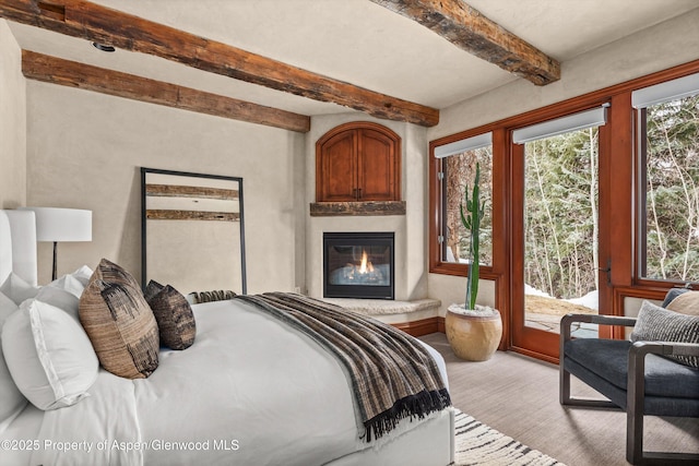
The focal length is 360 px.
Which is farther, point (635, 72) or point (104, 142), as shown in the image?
point (104, 142)

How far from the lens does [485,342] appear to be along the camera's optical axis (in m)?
3.12

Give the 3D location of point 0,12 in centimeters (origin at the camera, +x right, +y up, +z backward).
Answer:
(-196, 124, -204)

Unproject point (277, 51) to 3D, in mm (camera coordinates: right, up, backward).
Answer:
(-559, 1417, -2838)

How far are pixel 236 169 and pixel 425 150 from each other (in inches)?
86.3

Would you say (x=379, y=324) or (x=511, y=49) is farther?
(x=511, y=49)

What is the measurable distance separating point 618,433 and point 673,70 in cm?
232

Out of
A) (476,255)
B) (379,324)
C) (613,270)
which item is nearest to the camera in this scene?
(379,324)

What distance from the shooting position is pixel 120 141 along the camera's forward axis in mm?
3424

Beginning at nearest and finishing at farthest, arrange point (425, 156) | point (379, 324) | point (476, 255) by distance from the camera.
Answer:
point (379, 324) → point (476, 255) → point (425, 156)

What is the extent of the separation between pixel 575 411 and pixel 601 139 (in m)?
2.02

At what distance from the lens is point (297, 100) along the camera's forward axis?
3.91m

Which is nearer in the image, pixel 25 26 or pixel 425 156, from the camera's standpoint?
pixel 25 26

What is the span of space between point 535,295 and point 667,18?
2241mm

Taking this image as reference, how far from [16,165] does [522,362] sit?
434cm

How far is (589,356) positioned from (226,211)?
340cm

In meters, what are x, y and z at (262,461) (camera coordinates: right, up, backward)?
(-0.28, -0.74, -1.17)

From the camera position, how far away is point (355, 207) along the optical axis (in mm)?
4195

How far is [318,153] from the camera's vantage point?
14.3 feet

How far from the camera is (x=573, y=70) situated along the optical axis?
2930 mm

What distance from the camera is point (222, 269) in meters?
3.88

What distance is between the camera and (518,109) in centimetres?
334

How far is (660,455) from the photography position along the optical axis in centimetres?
176
